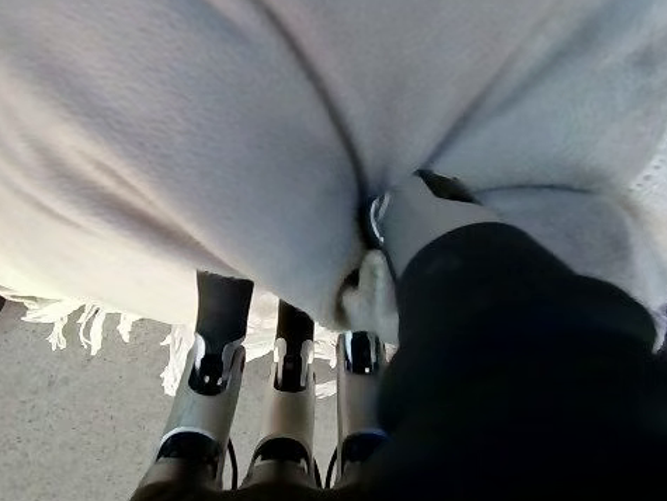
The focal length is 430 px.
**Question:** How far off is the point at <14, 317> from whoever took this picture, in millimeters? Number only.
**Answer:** 311

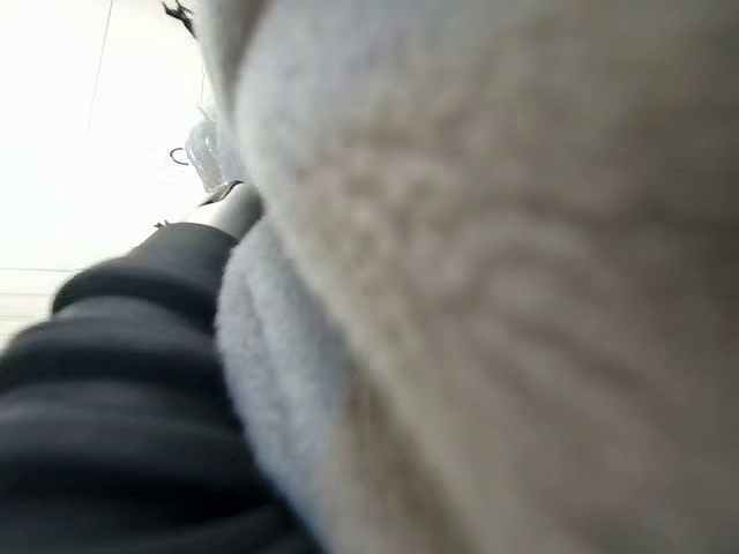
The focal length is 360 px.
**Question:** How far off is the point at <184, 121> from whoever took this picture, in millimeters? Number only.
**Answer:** 1557

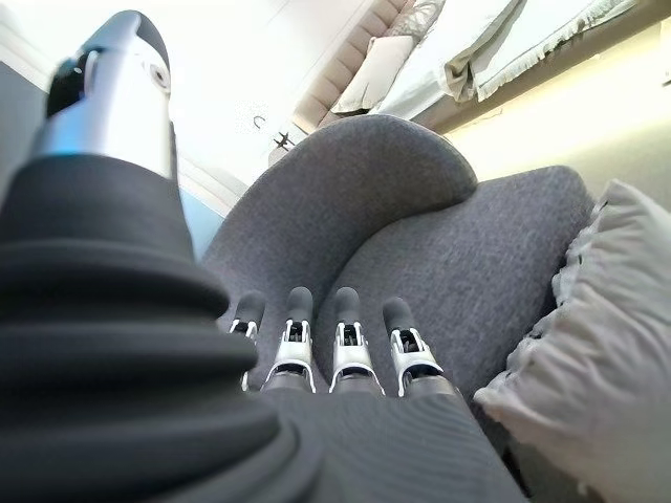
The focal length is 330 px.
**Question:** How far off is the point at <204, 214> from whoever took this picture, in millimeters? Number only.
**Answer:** 1148

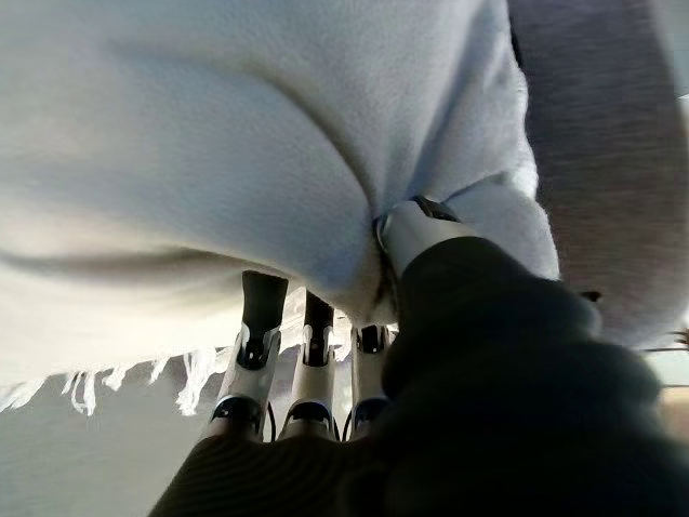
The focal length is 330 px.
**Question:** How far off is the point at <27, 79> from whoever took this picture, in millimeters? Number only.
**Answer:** 64

